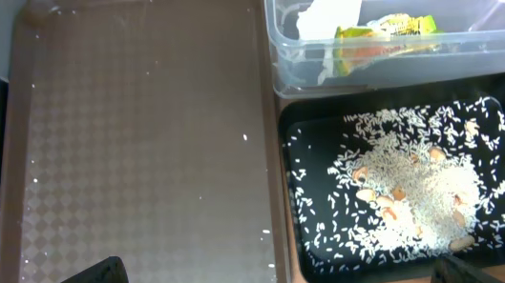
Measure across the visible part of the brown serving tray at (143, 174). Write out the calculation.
Real span ~ 30.0 cm
Edges: (3, 170), (280, 170)
Apparent span = 280 - 3 = 277 px
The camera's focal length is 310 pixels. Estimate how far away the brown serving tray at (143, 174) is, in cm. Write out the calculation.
Distance from the camera = focal length * real span / apparent span = 310 * 30.0 / 277 = 33.6 cm
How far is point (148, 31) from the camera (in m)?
0.376
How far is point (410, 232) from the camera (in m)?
0.325
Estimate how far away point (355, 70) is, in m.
0.313
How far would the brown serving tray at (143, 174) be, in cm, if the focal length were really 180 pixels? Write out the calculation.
Distance from the camera = focal length * real span / apparent span = 180 * 30.0 / 277 = 19.5 cm
